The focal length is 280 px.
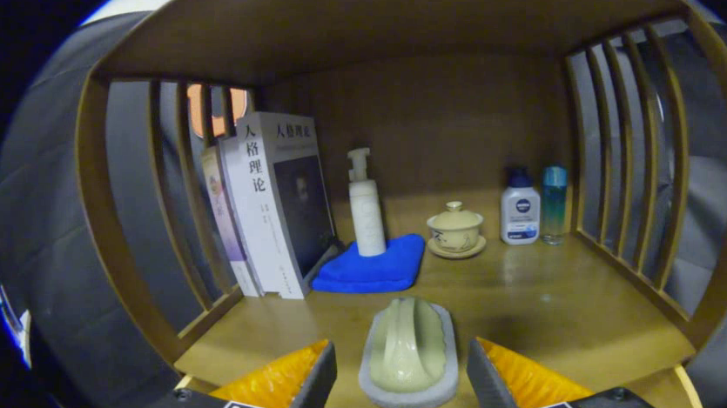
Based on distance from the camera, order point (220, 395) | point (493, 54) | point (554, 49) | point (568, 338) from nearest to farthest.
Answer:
1. point (220, 395)
2. point (568, 338)
3. point (554, 49)
4. point (493, 54)

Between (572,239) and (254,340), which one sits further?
(572,239)

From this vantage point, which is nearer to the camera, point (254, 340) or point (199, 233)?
point (254, 340)

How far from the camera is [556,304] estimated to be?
0.224m

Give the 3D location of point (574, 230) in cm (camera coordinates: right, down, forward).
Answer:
(34.9, 4.0, 37.1)

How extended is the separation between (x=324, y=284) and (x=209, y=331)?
0.174m

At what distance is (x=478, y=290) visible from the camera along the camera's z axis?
28.9 centimetres

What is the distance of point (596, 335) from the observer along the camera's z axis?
0.156 metres

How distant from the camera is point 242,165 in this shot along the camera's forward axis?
310 mm

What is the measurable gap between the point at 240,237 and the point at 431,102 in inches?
13.91

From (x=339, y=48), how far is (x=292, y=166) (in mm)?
199

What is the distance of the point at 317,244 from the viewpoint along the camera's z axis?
41.1 centimetres

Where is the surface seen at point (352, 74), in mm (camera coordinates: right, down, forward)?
(-27, -246, 416)

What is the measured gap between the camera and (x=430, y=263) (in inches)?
15.24

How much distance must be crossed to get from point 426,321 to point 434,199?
0.281 meters

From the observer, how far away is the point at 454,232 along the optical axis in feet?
1.196

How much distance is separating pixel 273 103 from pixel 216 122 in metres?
0.136

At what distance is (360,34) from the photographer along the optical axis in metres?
0.283

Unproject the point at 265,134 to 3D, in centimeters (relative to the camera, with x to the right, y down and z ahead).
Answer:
(-11.5, -9.3, 30.1)

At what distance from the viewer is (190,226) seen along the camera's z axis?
30.2 cm

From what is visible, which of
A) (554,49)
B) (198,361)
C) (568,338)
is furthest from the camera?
(554,49)

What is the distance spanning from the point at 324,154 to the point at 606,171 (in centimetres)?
42.5

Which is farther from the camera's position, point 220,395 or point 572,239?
point 572,239
